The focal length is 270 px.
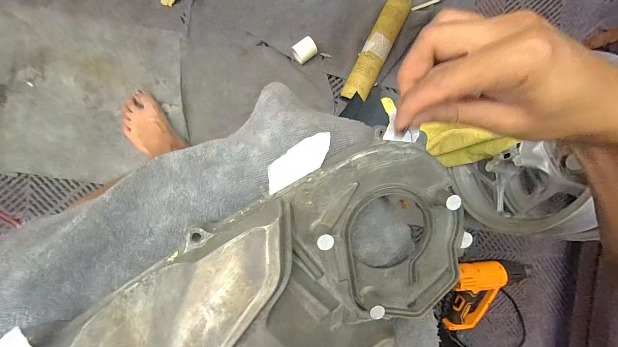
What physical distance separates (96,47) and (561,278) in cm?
141.8

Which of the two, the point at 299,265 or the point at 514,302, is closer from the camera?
the point at 299,265

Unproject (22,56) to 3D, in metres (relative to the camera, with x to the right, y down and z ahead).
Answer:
(-0.639, -0.260, 0.596)

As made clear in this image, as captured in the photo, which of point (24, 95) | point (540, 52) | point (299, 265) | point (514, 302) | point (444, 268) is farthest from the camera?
point (514, 302)

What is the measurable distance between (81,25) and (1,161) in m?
0.361

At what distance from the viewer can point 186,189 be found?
24.0 cm

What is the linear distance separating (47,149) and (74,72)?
0.191 metres

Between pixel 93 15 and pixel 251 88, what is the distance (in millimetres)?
382

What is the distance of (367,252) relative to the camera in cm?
22.6

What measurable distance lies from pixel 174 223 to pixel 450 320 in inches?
34.07

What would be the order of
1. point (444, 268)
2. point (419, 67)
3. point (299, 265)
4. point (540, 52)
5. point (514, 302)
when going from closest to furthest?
point (540, 52) → point (419, 67) → point (299, 265) → point (444, 268) → point (514, 302)

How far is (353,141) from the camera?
0.729 feet

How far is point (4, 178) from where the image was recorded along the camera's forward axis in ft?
2.019

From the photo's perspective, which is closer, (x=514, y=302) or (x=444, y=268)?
(x=444, y=268)

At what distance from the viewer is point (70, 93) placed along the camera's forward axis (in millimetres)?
612

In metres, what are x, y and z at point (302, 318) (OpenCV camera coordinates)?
(-0.005, 0.106, 0.196)

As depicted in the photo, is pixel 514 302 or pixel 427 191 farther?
pixel 514 302

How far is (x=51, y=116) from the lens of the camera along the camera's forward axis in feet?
2.020

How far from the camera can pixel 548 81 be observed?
0.142 metres

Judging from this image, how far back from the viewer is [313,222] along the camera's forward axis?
8.04 inches

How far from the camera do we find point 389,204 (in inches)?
9.76

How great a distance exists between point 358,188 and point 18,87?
2.679 feet

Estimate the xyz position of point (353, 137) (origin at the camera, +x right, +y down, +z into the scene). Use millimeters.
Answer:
(38, -30, 225)
